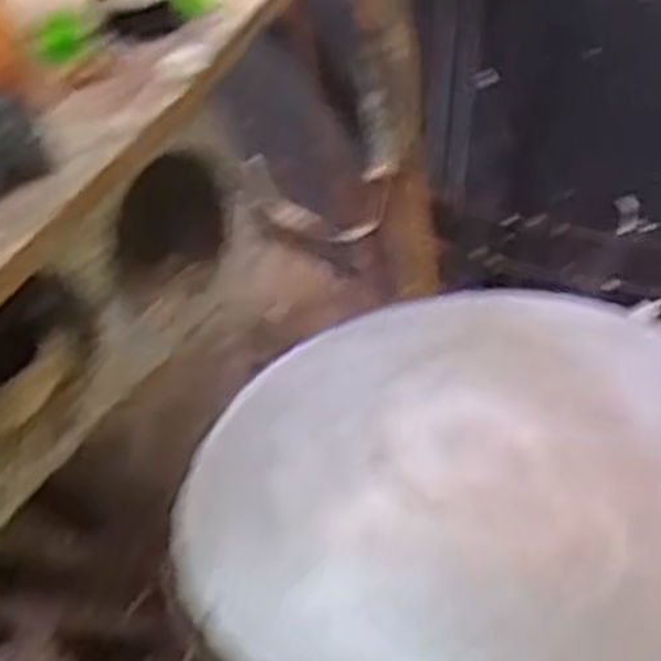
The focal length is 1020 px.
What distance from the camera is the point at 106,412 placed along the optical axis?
82.4 centimetres

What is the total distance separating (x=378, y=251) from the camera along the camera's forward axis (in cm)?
124.7

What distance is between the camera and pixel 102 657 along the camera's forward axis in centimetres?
111.8

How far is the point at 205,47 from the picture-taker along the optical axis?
0.846 meters

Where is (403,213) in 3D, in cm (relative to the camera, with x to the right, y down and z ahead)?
(8.8, -13.8, 121.5)

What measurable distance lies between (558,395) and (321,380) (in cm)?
17.3

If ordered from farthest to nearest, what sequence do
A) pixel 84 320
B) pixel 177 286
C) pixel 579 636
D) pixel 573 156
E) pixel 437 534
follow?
pixel 573 156 > pixel 177 286 > pixel 84 320 > pixel 437 534 > pixel 579 636

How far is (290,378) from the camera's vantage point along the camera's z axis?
75.5 cm

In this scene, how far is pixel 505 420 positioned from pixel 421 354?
0.333 feet

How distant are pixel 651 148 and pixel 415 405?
2.801 ft

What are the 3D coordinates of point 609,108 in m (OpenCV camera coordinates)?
(0.386, -0.308, 1.382)

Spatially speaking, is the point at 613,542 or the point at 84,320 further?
the point at 84,320

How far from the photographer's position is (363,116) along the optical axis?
115.7 centimetres

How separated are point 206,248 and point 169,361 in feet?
1.015

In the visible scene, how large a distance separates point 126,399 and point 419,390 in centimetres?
24.4

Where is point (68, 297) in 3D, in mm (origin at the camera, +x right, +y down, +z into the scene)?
(-187, -23, 790)

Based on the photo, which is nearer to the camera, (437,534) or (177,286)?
(437,534)

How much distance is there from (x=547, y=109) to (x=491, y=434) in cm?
88.7

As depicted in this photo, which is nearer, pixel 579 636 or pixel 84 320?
pixel 579 636

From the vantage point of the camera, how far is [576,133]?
4.672 ft

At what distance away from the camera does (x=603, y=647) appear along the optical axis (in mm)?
531

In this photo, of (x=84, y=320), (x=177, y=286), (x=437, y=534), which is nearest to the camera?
(x=437, y=534)

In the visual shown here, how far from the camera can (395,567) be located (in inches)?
23.40
